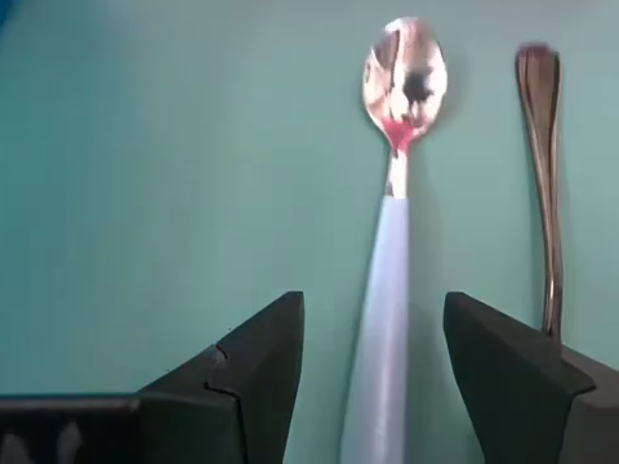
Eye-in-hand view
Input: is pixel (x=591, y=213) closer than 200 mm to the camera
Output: yep
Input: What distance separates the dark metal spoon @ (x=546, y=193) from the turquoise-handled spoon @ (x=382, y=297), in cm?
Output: 6.5 cm
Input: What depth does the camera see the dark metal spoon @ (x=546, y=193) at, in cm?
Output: 13.0 cm
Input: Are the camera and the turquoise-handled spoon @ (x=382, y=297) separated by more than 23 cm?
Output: nope
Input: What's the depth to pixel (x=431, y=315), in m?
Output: 0.119 m
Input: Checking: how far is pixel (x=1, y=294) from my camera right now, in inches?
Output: 4.9 in
